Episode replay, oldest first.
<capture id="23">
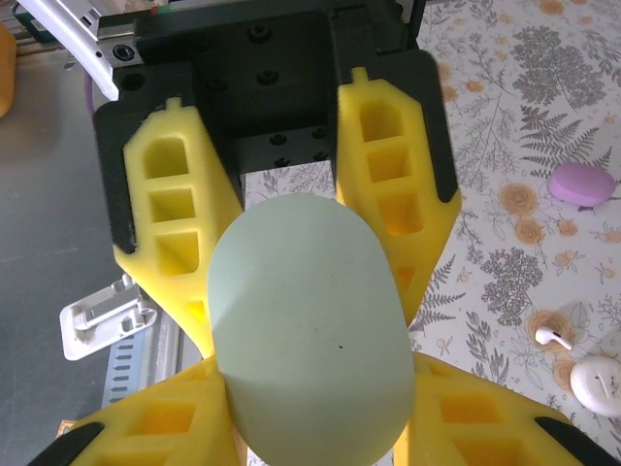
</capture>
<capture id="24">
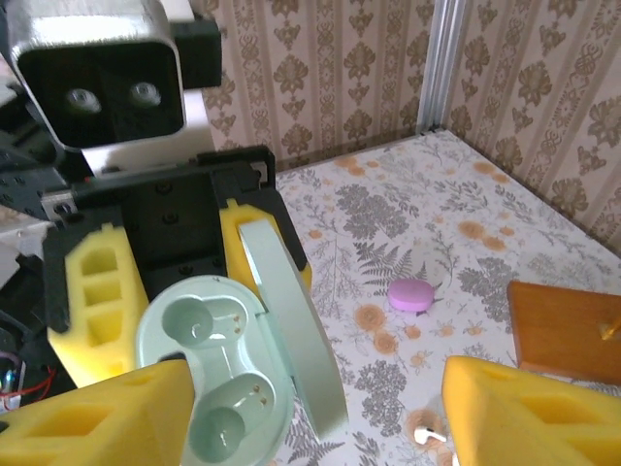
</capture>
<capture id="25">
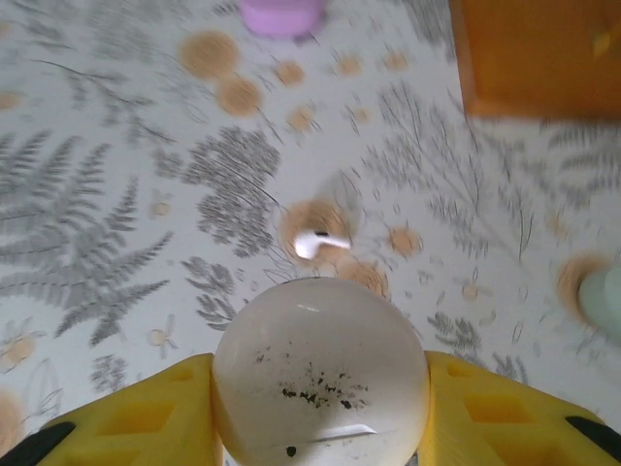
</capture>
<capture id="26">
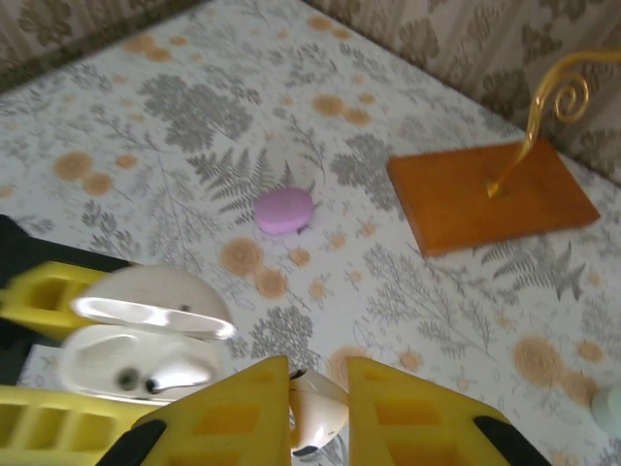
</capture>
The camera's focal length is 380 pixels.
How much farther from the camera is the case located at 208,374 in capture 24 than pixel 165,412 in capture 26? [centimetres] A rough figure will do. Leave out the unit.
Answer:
4
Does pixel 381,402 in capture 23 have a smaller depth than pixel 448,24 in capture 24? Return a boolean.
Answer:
True
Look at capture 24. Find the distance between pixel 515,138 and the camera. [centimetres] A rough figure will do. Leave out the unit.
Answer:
69
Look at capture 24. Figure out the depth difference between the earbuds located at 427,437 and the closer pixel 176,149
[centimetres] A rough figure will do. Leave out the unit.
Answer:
22
